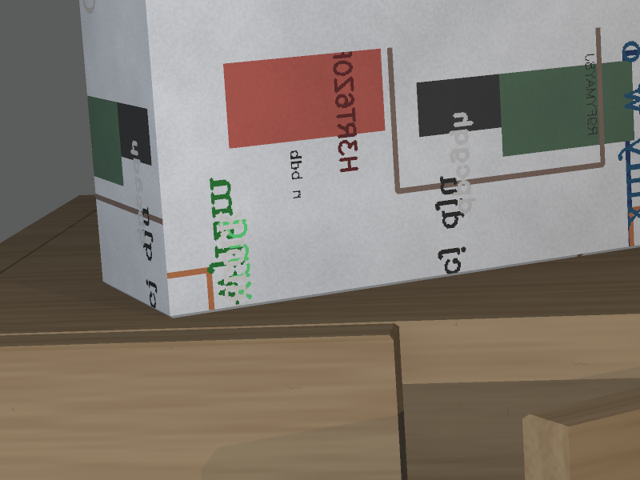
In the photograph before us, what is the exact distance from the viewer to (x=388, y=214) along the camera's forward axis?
481 millimetres

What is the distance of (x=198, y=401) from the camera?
1.434 feet

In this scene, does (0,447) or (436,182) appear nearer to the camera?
(0,447)

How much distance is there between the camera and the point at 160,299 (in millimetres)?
466

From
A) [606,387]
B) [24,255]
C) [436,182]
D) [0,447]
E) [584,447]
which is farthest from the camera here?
[606,387]

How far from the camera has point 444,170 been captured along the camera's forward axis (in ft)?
1.596

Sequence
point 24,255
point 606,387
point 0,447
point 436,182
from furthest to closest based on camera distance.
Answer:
1. point 606,387
2. point 24,255
3. point 436,182
4. point 0,447

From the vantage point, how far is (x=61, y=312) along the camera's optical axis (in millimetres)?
477

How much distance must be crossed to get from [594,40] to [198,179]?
0.119 metres

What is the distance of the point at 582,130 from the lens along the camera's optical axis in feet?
1.646

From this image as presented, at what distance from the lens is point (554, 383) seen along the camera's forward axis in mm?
669

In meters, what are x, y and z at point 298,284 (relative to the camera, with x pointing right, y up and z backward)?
(-0.005, -0.011, -0.474)

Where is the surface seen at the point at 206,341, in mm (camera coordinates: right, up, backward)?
(-27, -24, -435)

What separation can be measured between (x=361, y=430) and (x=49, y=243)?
0.183 m

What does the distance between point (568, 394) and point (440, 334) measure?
0.237 metres

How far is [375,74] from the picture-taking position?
47.4cm

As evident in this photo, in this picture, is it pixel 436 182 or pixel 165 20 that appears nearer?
pixel 165 20

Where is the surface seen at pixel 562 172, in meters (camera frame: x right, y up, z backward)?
(0.066, 0.018, -0.501)

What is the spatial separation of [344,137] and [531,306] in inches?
2.61

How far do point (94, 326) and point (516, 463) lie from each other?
0.850ft

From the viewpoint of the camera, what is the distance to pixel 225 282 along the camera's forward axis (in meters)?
0.465

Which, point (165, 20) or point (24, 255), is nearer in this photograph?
point (165, 20)

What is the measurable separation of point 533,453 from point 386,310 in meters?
0.106
